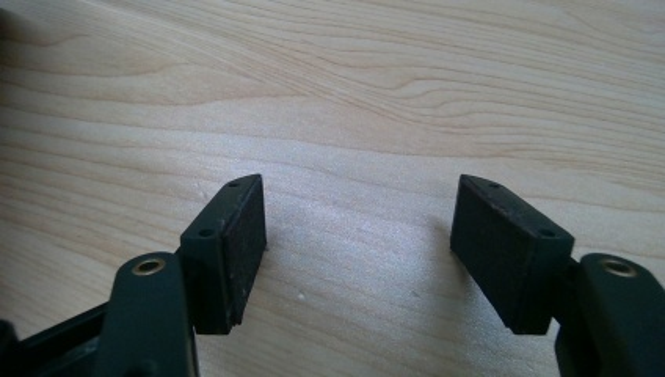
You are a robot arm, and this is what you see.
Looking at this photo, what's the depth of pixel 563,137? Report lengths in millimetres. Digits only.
131
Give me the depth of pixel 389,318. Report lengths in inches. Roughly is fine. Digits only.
4
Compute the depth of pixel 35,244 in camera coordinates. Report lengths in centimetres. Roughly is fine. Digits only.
11
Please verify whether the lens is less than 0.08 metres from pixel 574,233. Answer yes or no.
no
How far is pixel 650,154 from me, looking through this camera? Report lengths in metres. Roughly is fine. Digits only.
0.13
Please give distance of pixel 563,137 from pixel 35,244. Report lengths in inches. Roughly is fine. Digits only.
7
